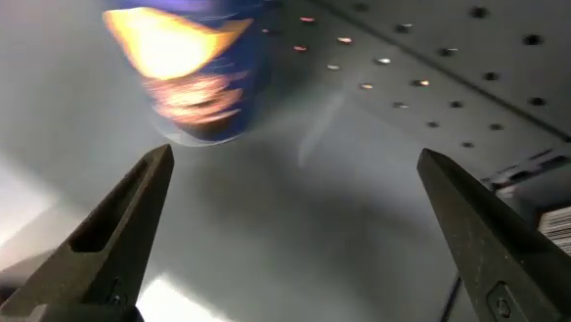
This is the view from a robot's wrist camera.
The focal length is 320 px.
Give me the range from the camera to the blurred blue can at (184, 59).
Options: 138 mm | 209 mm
138 mm
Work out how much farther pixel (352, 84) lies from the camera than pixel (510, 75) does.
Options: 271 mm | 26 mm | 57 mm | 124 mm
57 mm
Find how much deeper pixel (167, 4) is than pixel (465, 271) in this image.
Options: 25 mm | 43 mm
25 mm
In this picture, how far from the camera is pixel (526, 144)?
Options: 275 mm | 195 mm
195 mm
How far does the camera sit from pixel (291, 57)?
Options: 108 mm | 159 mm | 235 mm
235 mm
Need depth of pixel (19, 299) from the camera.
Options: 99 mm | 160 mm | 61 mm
61 mm
